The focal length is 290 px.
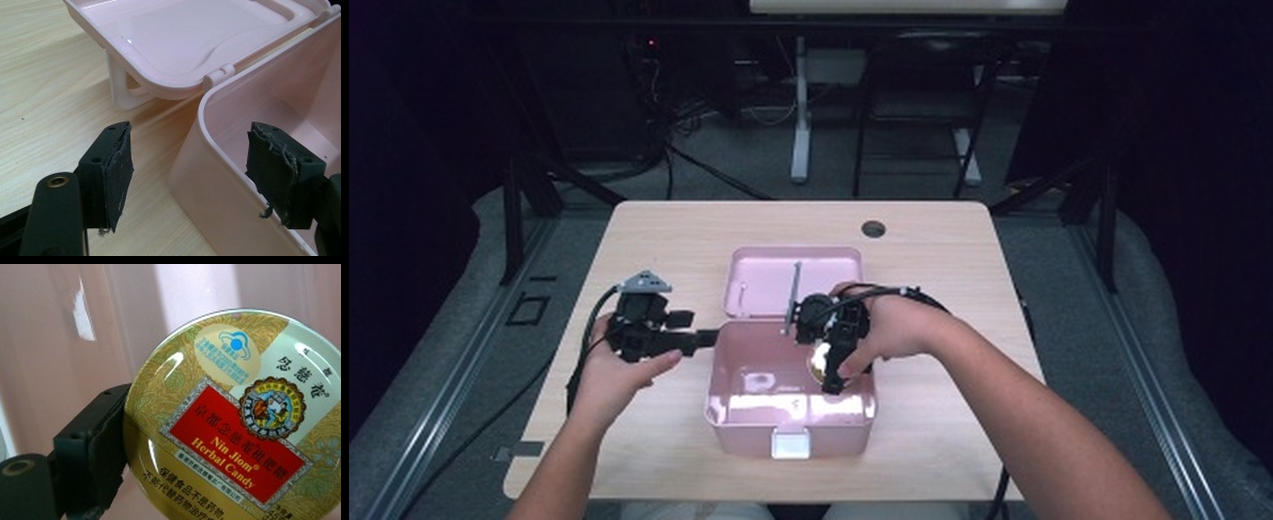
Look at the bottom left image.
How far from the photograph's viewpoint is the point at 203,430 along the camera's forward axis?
0.070 metres

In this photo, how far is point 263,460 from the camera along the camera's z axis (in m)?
0.069

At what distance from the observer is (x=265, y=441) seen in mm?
67

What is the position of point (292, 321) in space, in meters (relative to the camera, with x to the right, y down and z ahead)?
(0.028, -0.016, 0.062)

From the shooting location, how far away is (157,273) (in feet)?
0.679

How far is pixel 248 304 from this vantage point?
201mm

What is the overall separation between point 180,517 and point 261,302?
6.66 inches

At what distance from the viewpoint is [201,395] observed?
0.068m

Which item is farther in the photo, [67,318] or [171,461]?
[67,318]

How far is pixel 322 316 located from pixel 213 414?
17.2 centimetres

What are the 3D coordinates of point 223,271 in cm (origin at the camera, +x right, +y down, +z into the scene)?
(3.8, -8.6, 19.9)

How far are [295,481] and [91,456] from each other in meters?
0.049

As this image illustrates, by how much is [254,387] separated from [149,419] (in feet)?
0.088

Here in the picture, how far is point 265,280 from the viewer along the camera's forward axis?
7.69 inches

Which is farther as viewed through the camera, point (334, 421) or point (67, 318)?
point (67, 318)

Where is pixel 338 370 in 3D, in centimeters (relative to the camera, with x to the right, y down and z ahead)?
(3.9, -0.5, 6.1)

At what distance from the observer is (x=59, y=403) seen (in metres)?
0.242

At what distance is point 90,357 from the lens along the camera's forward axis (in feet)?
0.752

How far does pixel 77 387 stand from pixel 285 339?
7.91 inches

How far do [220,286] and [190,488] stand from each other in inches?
6.52

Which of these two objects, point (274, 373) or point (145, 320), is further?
point (145, 320)
